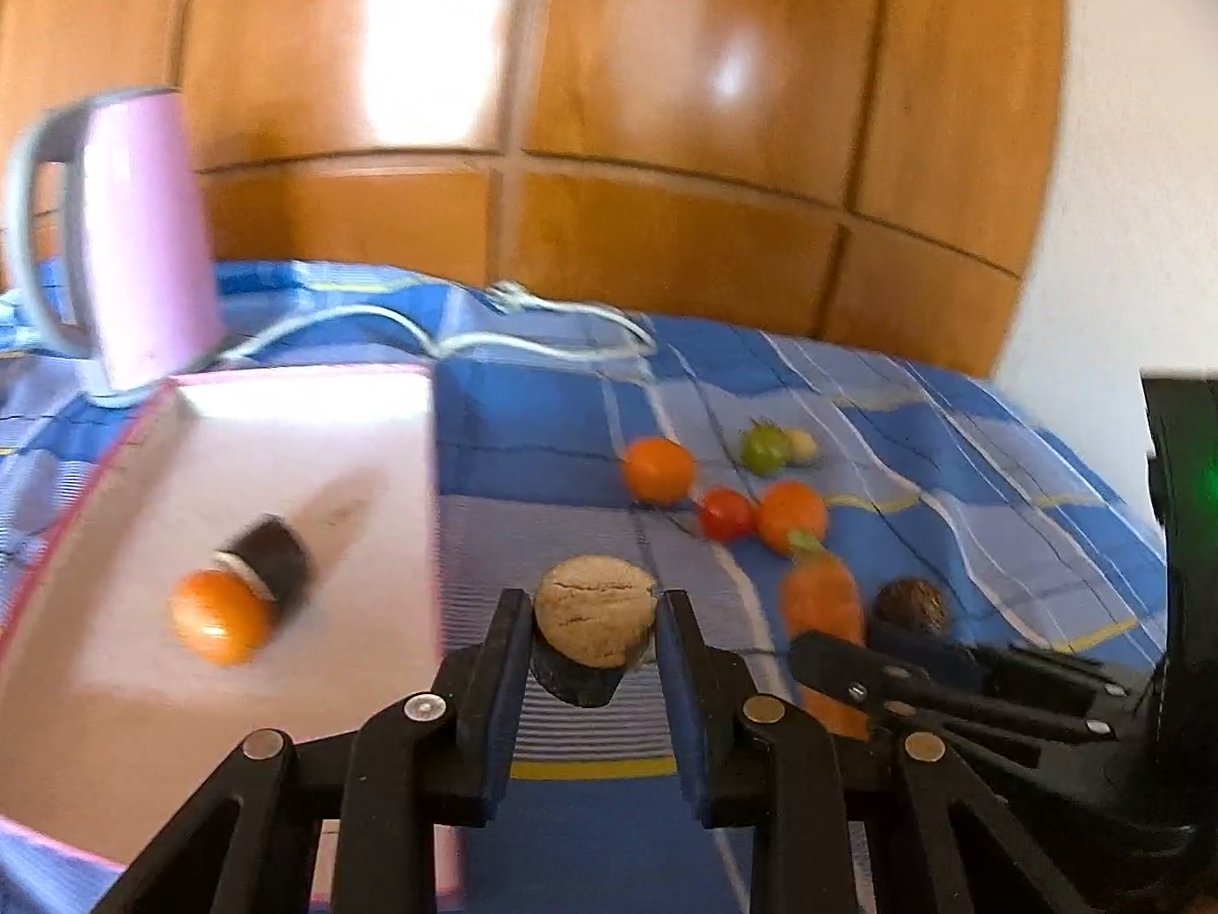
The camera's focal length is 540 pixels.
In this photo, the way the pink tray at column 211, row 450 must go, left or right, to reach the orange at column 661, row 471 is right.
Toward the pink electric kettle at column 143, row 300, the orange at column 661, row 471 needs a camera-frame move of 362 millimetres left, 122 millimetres up and 3 millimetres back.
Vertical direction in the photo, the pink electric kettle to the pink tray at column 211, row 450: down.
